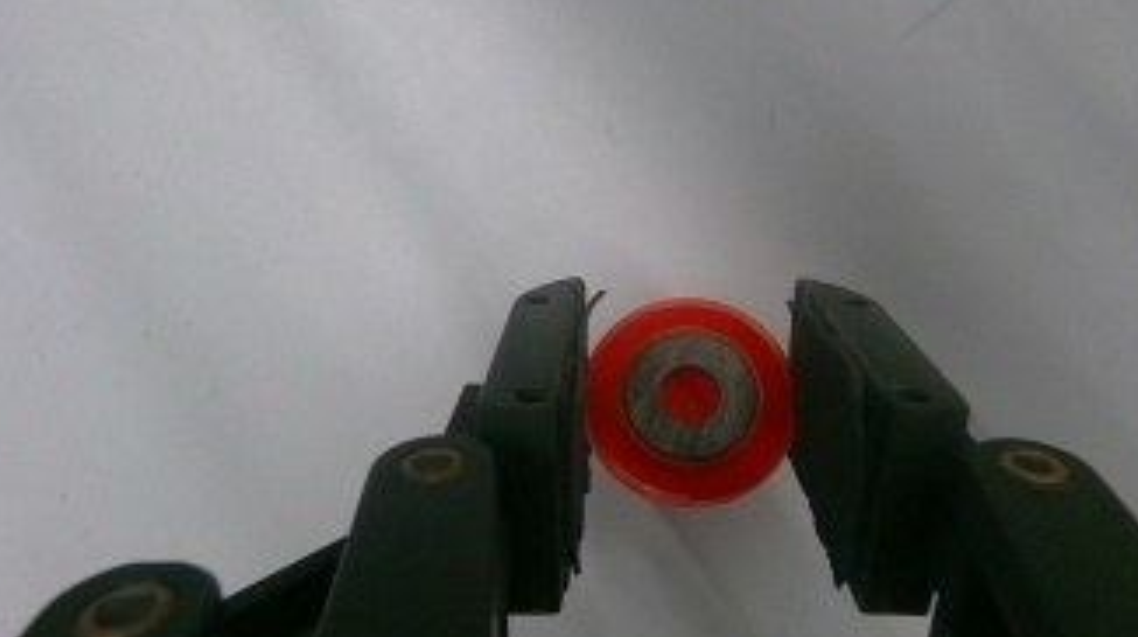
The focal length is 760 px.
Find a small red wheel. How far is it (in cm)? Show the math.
Position in the image: (688, 376)
Edges: (676, 302), (700, 500)
Span in pixels = √((700 − 676)² + (500 − 302)²) = 199 px
True span ≈ 2.3 cm
Distance from the camera = focal length × true span ÷ span in pixels = 760 × 2.3 ÷ 199 = 8.8 cm
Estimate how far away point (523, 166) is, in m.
0.14
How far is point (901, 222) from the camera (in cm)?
13.4
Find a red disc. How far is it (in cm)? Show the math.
Position in the image: (674, 481)
Edges: (676, 302), (700, 500)
Span in pixels = √((700 − 676)² + (500 − 302)²) = 199 px
True span ≈ 2.3 cm
Distance from the camera = focal length × true span ÷ span in pixels = 760 × 2.3 ÷ 199 = 8.8 cm
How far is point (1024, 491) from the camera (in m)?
0.06
